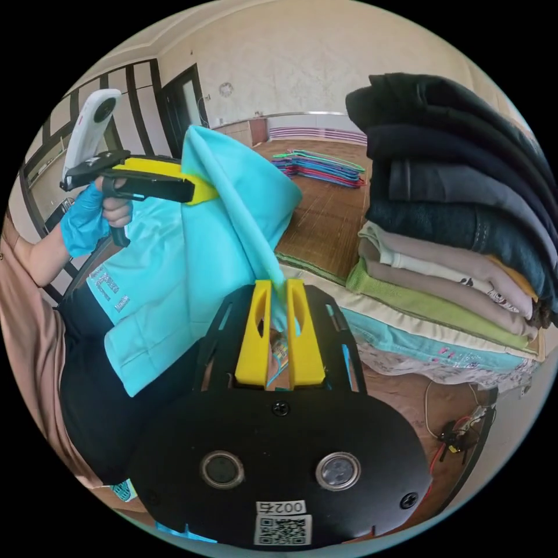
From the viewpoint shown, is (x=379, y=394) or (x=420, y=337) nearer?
(x=420, y=337)

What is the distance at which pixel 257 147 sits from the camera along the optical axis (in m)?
1.540

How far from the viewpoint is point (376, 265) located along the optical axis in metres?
0.242

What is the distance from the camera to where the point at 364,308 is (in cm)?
27.9

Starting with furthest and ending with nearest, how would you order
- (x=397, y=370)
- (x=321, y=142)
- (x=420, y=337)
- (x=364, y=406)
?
(x=321, y=142), (x=397, y=370), (x=420, y=337), (x=364, y=406)

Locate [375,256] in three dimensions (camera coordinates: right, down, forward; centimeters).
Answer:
(16.4, -4.5, 25.3)

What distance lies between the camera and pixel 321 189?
558 millimetres

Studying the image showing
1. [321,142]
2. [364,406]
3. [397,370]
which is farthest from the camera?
[321,142]

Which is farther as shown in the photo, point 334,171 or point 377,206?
point 334,171

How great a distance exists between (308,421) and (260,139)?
266.6 cm

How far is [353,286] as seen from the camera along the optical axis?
271 mm

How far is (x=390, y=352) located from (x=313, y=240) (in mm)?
331

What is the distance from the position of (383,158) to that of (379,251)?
158 millimetres

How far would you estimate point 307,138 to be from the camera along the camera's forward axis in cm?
167.3

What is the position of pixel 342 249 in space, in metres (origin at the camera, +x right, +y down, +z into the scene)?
(0.143, -0.076, 0.355)

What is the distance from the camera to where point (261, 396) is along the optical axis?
0.048 m

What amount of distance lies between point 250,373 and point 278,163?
0.735 meters

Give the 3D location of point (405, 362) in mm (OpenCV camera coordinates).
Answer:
(320, 205, 313)

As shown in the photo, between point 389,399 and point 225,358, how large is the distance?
970 mm

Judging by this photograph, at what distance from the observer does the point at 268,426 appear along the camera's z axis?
0.039 meters

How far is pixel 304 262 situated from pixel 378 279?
150mm

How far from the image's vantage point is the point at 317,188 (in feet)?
1.861

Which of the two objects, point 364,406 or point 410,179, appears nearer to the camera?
point 364,406
